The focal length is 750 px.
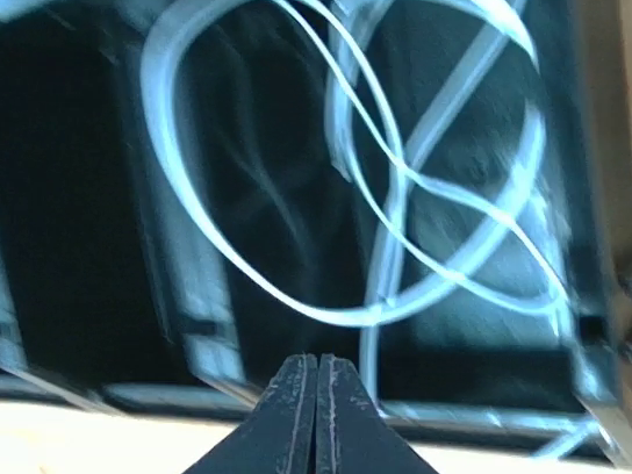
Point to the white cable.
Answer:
(167, 99)

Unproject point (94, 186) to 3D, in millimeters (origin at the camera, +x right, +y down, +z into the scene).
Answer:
(-98, -22, 333)

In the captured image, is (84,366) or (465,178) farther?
(84,366)

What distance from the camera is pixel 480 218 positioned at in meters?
0.255

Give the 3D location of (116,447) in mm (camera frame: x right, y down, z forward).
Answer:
(-111, 118, 411)

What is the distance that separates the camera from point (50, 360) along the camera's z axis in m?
0.308

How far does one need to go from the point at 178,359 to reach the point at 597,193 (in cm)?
22.9

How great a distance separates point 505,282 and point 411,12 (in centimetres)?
9.7

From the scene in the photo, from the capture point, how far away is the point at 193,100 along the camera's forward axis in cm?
22.0

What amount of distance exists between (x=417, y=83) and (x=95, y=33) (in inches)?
6.15

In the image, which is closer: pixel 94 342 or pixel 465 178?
pixel 465 178

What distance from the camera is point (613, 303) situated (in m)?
0.160

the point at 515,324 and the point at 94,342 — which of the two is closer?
the point at 515,324

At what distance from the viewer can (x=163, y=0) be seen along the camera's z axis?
8.62 inches

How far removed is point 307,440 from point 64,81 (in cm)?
27.0

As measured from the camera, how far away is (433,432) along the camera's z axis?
0.224 metres

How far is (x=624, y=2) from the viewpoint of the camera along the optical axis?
22.0cm

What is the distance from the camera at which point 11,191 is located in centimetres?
30.2
